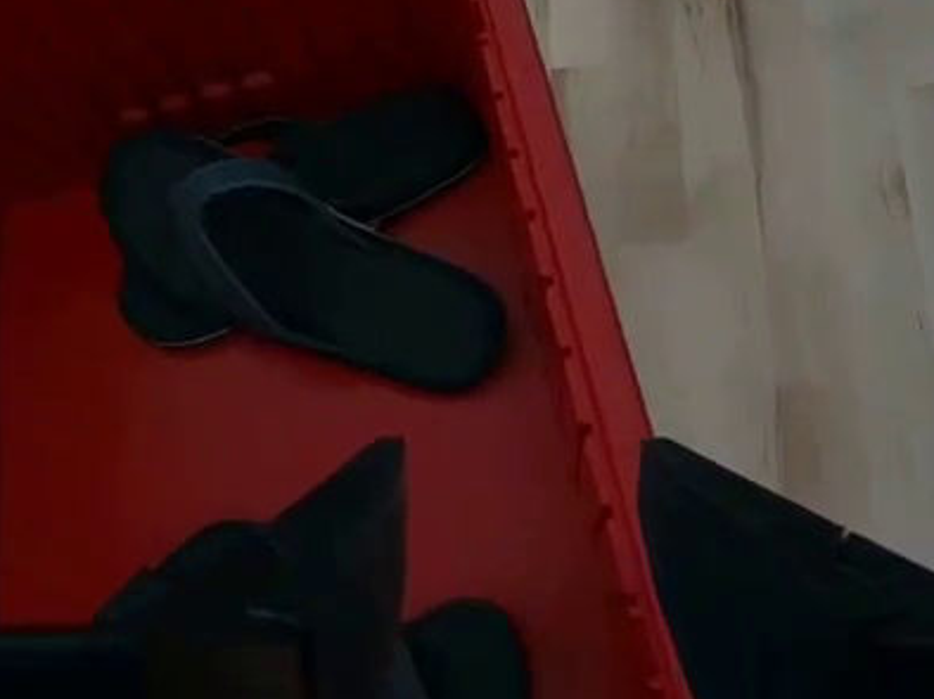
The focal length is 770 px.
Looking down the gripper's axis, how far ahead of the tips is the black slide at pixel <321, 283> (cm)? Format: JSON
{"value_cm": 37.8}

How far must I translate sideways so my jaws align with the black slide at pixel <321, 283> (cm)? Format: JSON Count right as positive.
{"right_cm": -9.8}

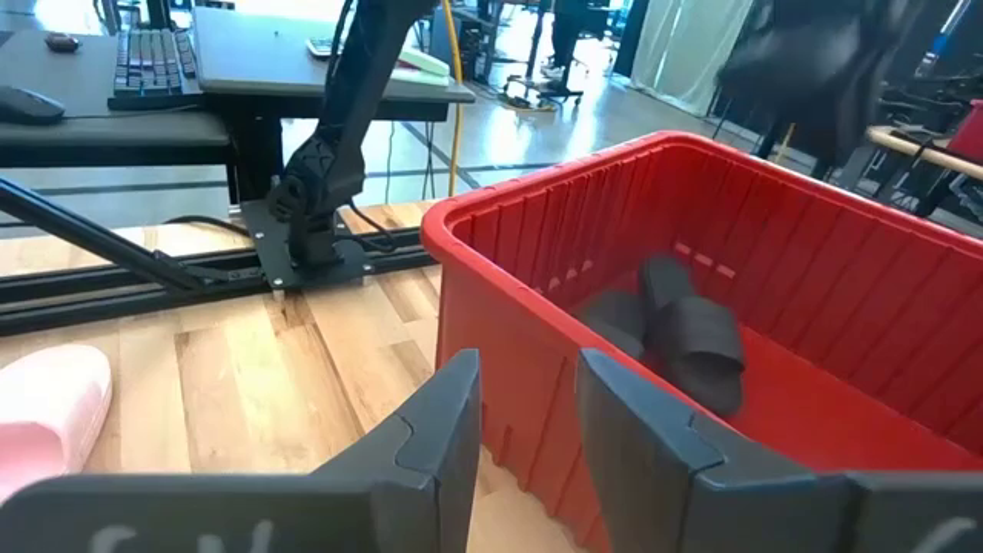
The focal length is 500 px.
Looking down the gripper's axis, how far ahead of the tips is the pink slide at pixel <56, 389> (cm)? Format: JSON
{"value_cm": 22.3}

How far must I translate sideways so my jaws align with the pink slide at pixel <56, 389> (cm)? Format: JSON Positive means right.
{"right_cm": -33.9}

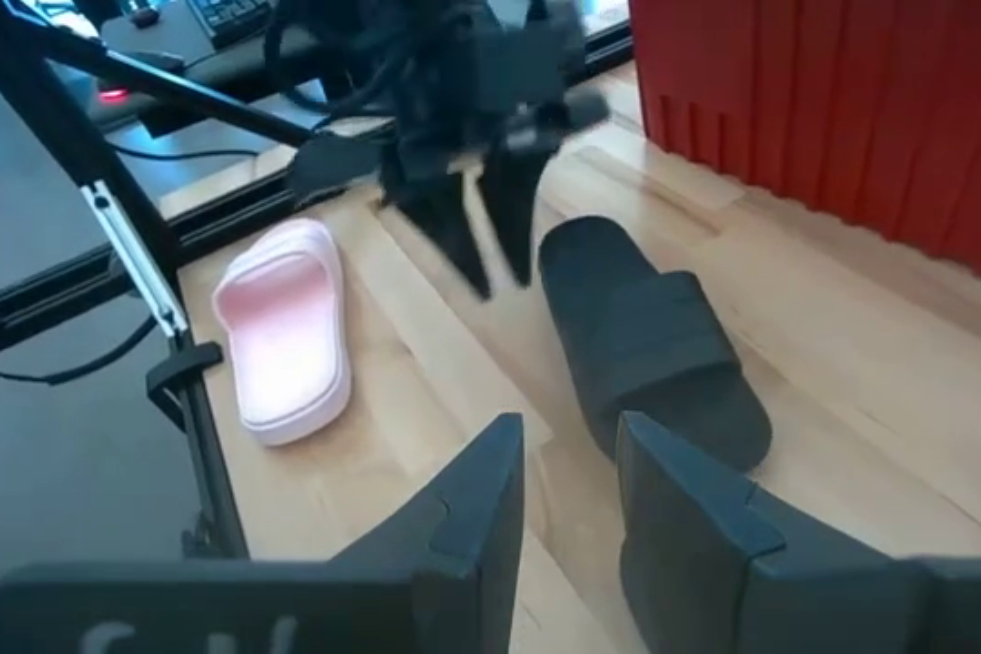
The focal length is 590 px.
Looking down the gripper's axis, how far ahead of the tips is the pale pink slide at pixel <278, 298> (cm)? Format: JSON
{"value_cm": 35.7}

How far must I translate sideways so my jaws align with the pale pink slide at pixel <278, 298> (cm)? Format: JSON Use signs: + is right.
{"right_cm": -20.8}

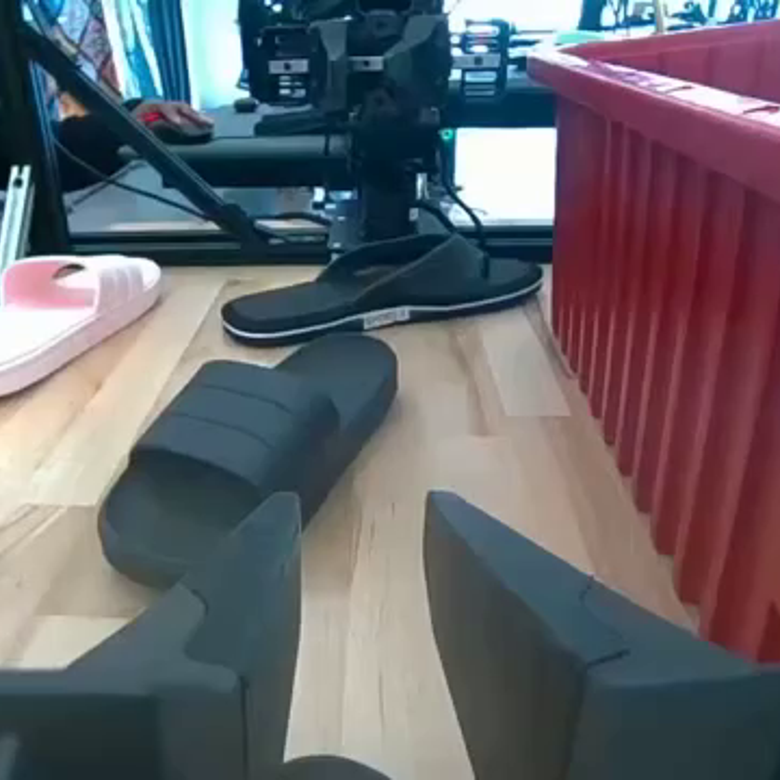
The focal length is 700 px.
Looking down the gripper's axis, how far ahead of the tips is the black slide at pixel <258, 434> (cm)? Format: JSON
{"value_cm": 21.7}

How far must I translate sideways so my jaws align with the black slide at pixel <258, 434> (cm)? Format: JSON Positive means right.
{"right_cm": -3.3}

